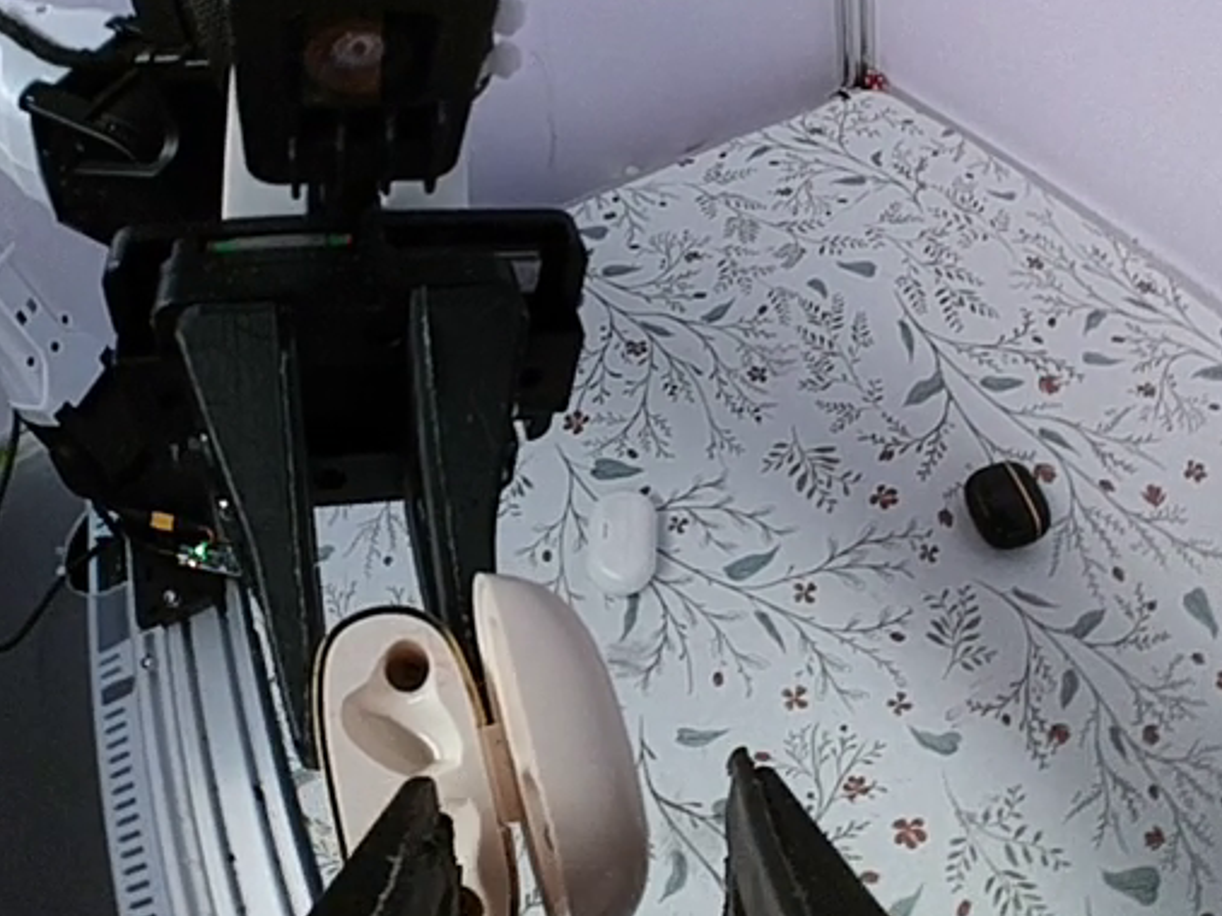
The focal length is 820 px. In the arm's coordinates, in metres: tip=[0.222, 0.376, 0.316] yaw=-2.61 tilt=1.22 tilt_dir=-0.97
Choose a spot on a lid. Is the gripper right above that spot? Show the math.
Lid: pixel (550, 683)
Where the gripper would land: (587, 808)
Gap right in the picture ≈ -0.003 m
Gap up in the picture ≈ 0.015 m
Picture right, in the arm's axes = (cos(yaw), sin(yaw)) = (cos(-2.61), sin(-2.61)) = (-0.862, -0.507)
Picture up, in the arm's axes = (-sin(yaw), cos(yaw)) = (0.507, -0.862)
Move = gap right · picture right + gap up · picture up = -0.003 · (-0.862, -0.507) + 0.015 · (0.507, -0.862) = (0.010, -0.011) m
Goal = tip + move = (0.222, 0.376) + (0.010, -0.011) = (0.232, 0.365) m
Distance to move = √(0.010² + (-0.011)²) = 0.015 m
Lined up (within 0.02 m)? 0.015 < 0.02, so yes
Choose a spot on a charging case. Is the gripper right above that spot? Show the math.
Charging case: pixel (543, 760)
Where the gripper would land: (587, 808)
Gap right in the picture ≈ -0.004 m
Gap up in the picture ≈ 0.005 m
Picture right, in the arm's axes = (cos(yaw), sin(yaw)) = (cos(-2.61), sin(-2.61)) = (-0.862, -0.507)
Picture up, in the arm's axes = (-sin(yaw), cos(yaw)) = (0.507, -0.862)
Move = gap right · picture right + gap up · picture up = -0.004 · (-0.862, -0.507) + 0.005 · (0.507, -0.862) = (0.006, -0.002) m
Goal = tip + move = (0.222, 0.376) + (0.006, -0.002) = (0.228, 0.374) m
Distance to move = √(0.006² + (-0.002)²) = 0.006 m
Lined up (within 0.02 m)? 0.006 < 0.02, so yes
